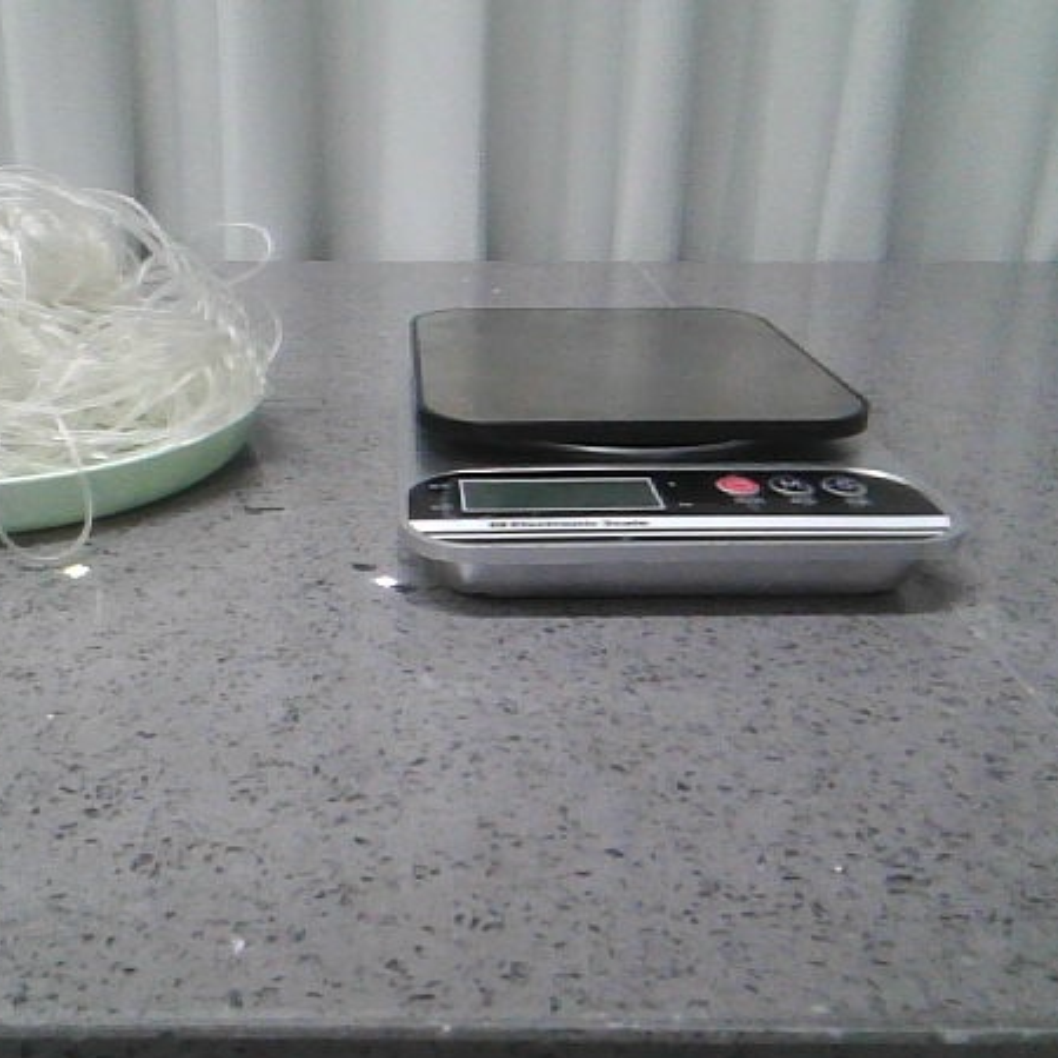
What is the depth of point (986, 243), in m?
0.815
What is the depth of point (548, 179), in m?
0.820
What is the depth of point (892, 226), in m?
0.809
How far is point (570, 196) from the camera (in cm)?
81.4
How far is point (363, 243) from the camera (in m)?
0.801
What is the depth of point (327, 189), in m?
0.819
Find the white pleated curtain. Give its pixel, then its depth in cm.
(358, 132), 80.4 cm
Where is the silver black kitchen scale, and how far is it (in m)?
(621, 452), 0.343 m
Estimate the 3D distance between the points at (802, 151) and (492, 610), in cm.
62.0
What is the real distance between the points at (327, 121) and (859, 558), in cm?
62.5
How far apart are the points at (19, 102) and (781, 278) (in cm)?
52.4
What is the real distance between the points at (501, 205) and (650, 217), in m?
0.117
